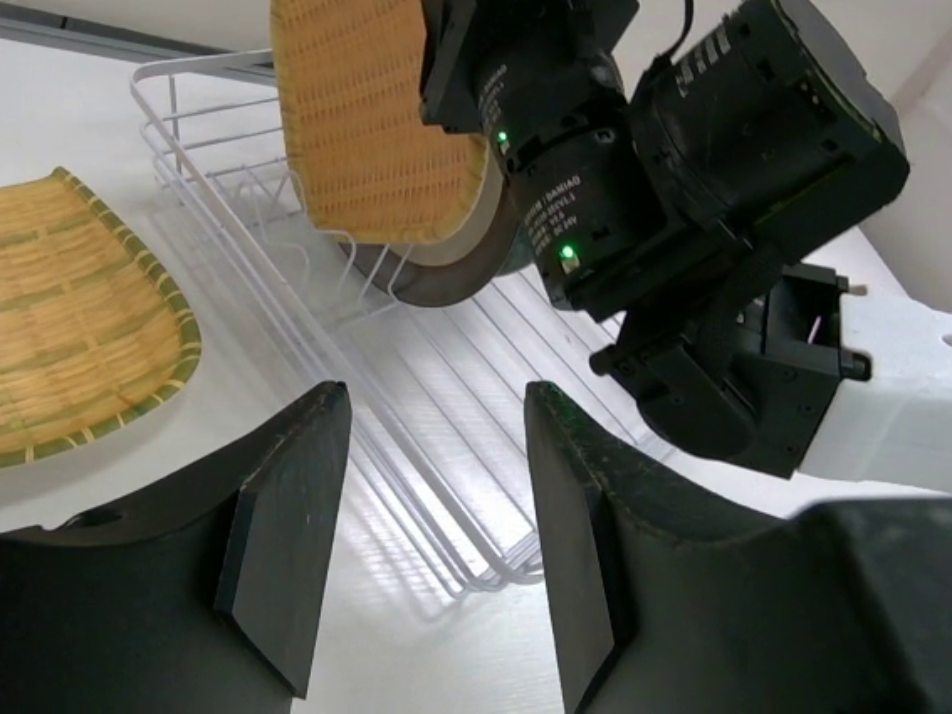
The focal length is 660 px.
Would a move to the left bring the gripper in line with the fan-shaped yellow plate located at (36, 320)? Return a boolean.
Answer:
True
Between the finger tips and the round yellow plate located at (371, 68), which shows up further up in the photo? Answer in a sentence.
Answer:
The round yellow plate located at (371, 68) is further up in the photo.
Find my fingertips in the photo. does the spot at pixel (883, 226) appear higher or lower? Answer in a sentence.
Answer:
In the photo, the spot at pixel (883, 226) appears higher than the fingertips.
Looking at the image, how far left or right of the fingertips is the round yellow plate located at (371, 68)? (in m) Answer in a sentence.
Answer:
The off-center distance of the round yellow plate located at (371, 68) from the gripper centerline is 0.046 meters to the left.
